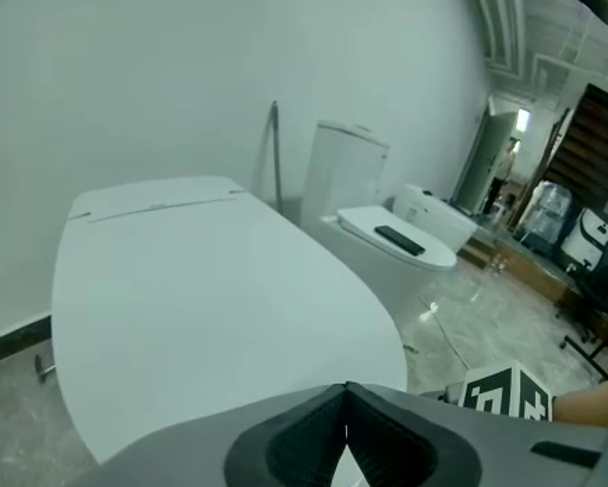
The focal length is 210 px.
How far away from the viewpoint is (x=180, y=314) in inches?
7.91

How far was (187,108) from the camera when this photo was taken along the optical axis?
0.66 metres

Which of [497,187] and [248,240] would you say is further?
[497,187]

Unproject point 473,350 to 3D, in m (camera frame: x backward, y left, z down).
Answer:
(-0.803, -0.897, 0.551)

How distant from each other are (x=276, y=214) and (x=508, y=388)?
1.565ft

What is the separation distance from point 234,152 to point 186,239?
0.63 meters

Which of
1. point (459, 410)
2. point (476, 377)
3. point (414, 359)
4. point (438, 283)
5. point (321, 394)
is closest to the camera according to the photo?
point (459, 410)

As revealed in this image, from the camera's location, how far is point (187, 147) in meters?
0.72

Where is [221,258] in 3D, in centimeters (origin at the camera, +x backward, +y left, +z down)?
(-29.7, 11.9, 2.0)

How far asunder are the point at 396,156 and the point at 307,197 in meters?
1.16

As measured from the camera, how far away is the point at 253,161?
906 mm

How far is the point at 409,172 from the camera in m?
1.83

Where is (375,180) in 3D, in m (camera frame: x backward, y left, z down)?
(-0.958, -0.331, -0.306)

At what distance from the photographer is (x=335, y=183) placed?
776 mm

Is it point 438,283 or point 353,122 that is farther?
point 438,283

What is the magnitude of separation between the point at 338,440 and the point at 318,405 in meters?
0.03

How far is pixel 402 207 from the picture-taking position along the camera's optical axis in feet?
5.25

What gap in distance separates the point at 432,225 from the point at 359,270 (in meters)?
1.07

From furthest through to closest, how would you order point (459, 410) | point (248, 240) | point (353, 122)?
point (353, 122)
point (248, 240)
point (459, 410)

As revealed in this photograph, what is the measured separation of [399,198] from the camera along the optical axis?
1640mm

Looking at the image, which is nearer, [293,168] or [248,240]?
[248,240]

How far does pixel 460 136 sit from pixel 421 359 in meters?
3.06

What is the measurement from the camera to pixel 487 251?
1946mm
